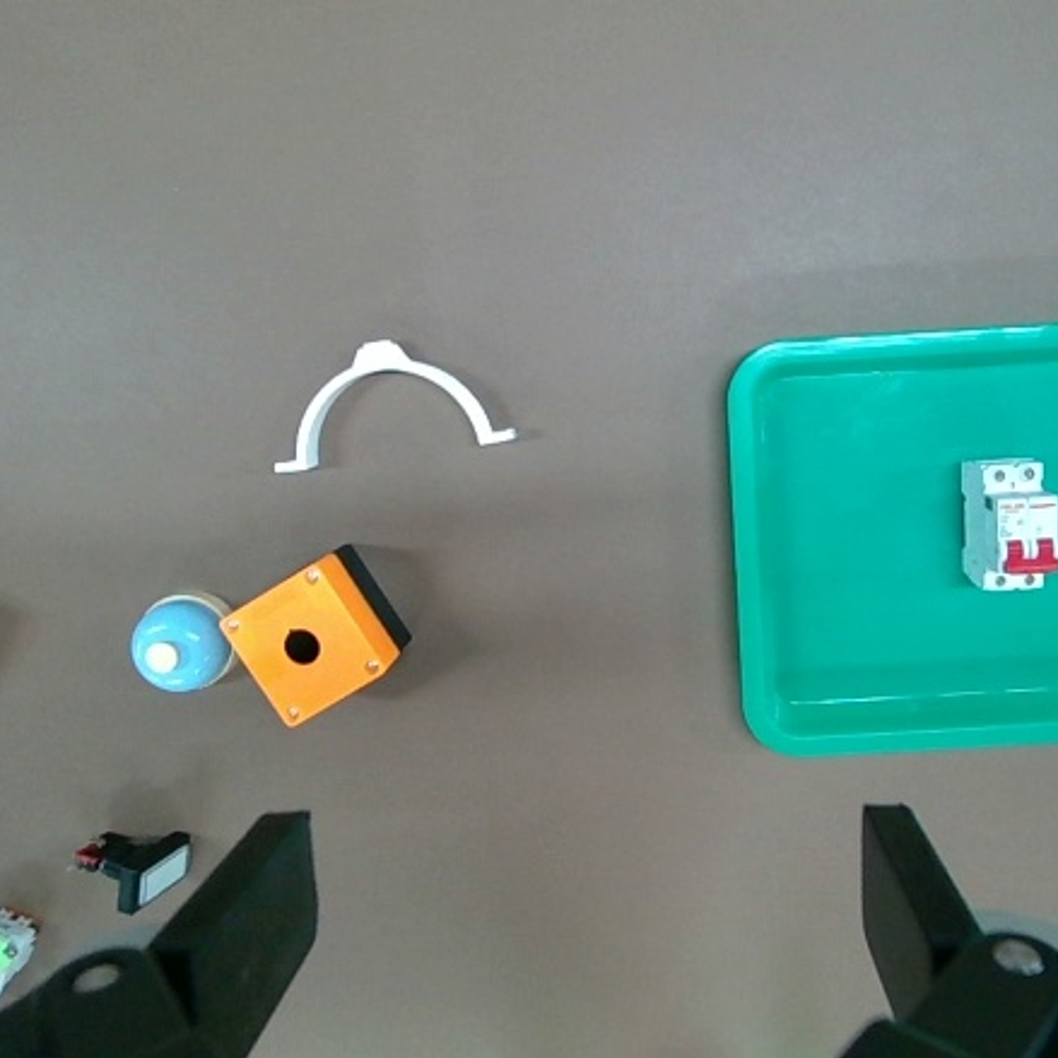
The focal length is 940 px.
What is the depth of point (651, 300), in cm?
58.3
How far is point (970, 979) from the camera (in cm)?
10.1
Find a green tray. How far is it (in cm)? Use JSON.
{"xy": [871, 644], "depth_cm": 61.4}
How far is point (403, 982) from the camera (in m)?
0.656
